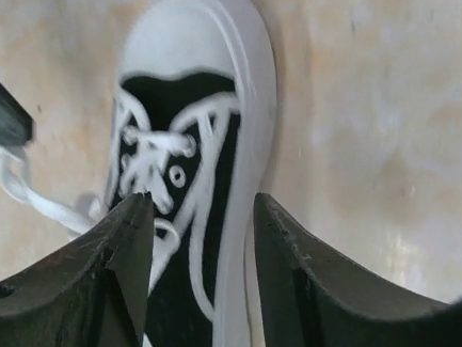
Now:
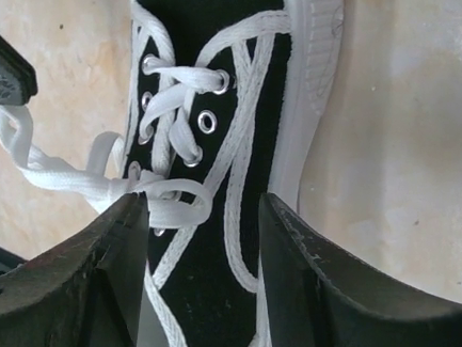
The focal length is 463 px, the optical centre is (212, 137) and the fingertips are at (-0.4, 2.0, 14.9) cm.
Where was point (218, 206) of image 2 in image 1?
[185, 241]
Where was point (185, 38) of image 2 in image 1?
[158, 115]
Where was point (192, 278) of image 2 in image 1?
[163, 303]
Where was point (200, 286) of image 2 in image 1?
[169, 311]
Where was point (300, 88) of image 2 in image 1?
[247, 153]
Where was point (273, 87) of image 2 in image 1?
[228, 151]
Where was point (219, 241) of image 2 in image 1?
[185, 272]
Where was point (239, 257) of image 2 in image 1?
[201, 287]
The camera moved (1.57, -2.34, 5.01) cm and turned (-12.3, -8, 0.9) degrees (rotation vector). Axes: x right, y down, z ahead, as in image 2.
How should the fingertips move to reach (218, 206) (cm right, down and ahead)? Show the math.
Match in image 1: (185, 241)
Lens distortion: small
Without the rotation = (185, 241) rotated by (12.3, 8, -0.9) degrees = (251, 140)
Disparity in y = 140 - 206 = -66 px
Pixels from centre = 140 - 137 = 3 px
Depth = (focal length × move down - pixels from centre × move ahead) / disparity = (463 × (-2.34) - 3 × 5.01) / (-66) = (-1083.42 - 15.03) / (-66) = -1098.45 / (-66) = 16.6 cm
Right of the camera = (x - centre x) × depth / focal length = (218 - 212) × 16.6 / 463 = 0.2 cm
Down from the camera = (y - centre y) × depth / focal length = (206 - 137) × 16.6 / 463 = 2.5 cm
Offset = (right, down, depth) - fingertips = (0.2, 2.5, 16.6) - (-0.4, 2.0, 14.9) = (0.6, 0.5, 1.7) cm
Between the fingers? maybe
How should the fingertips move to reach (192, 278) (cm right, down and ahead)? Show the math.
Match in image 1: (163, 303)
Lens distortion: small
Without the rotation = (163, 303) rotated by (12.3, 8, -0.9) degrees = (231, 197)
Disparity in y = 197 - 278 = -81 px
Pixels from centre = 197 - 137 = 60 px
Depth = (focal length × move down - pixels from centre × move ahead) / disparity = (463 × (-2.34) - 60 × 5.01) / (-81) = (-1083.42 - 300.6) / (-81) = -1384.02 / (-81) = 17.1 cm
Right of the camera = (x - centre x) × depth / focal length = (192 - 212) × 17.1 / 463 = -0.7 cm
Down from the camera = (y - centre y) × depth / focal length = (278 - 137) × 17.1 / 463 = 5.2 cm
Offset = (right, down, depth) - fingertips = (-0.7, 5.2, 17.1) - (-0.4, 2.0, 14.9) = (-0.3, 3.2, 2.2) cm
Between the fingers? no
